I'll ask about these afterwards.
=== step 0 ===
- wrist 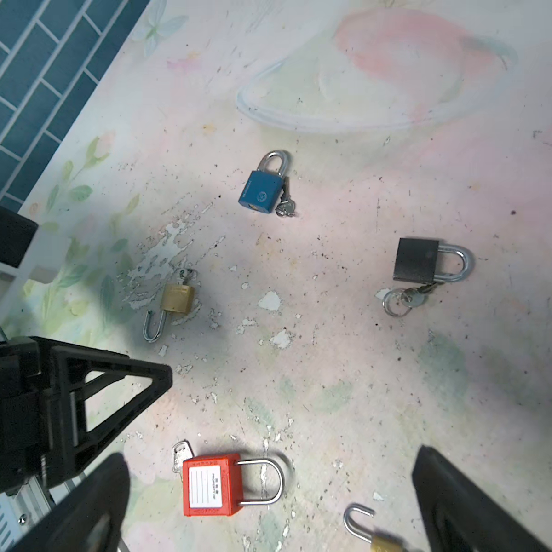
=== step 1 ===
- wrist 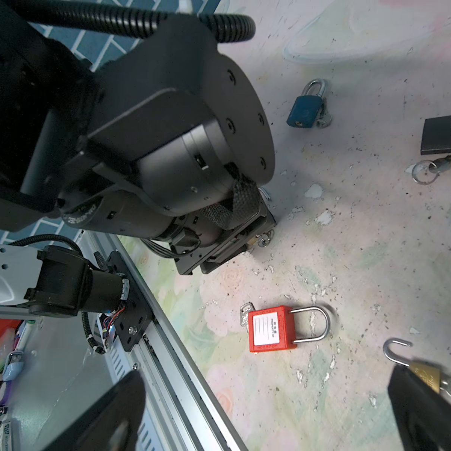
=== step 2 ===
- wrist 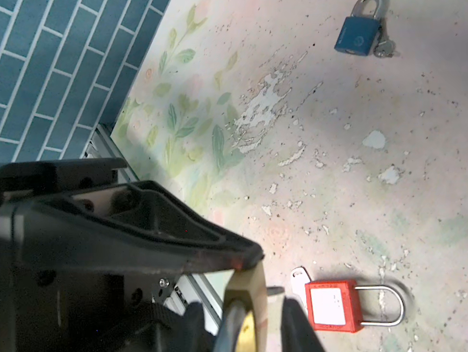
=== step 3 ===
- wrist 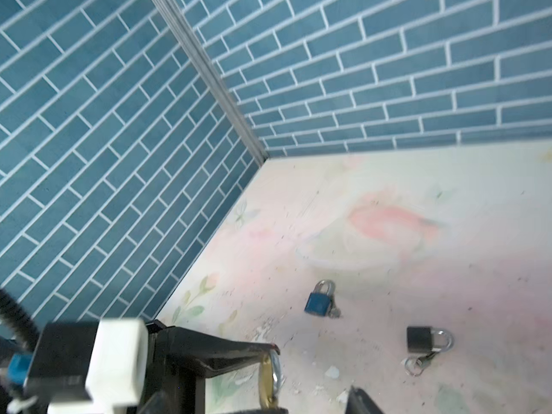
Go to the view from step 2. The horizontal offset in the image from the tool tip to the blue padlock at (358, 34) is 13 centimeters to the right.
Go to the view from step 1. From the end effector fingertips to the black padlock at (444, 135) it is 24 centimeters.
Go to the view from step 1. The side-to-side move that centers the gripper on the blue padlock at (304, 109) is 6 centimeters to the right.
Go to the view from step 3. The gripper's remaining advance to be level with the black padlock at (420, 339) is 22 centimeters.
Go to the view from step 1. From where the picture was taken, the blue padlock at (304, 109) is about 32 centimeters away.
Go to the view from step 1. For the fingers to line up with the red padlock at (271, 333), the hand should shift 1 centimeter to the right.
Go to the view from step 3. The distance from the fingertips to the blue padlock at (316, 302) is 42 centimeters.
